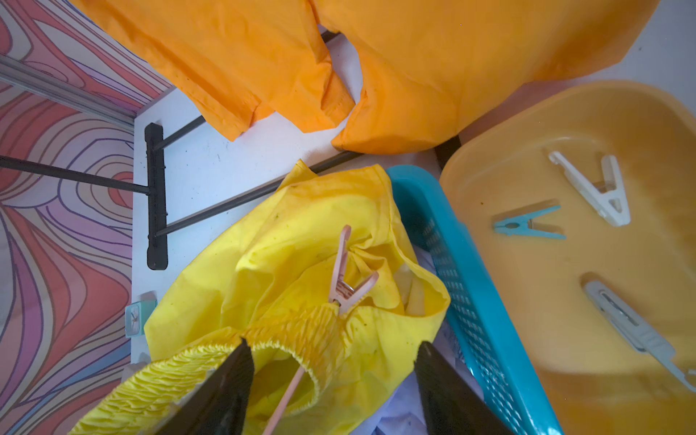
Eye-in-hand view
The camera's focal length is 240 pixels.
Verify: TCP axis passes within 45 mm of the brownish-pink clothespin at (344, 295). Yes or no?

Yes

Figure out the distance from the fingertips to the yellow tray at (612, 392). Report lengths in millimetres.

270 mm

Along the approach direction, how far must the gripper still advance to reach the brownish-pink clothespin at (344, 295), in millimetres?

67 mm

